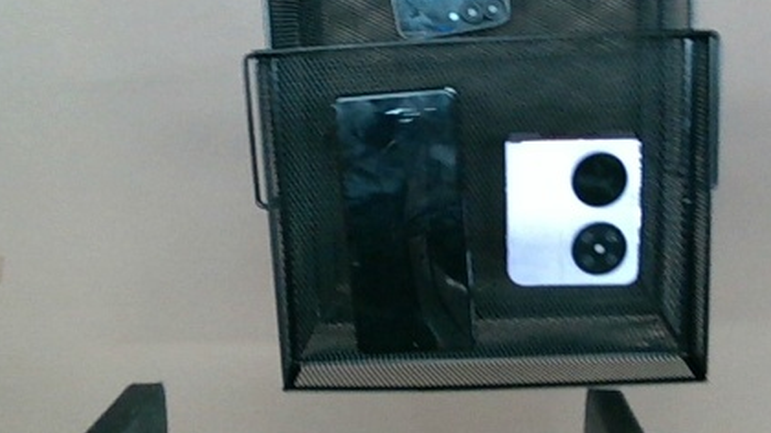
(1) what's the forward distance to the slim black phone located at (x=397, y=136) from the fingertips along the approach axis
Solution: ~24.8 cm.
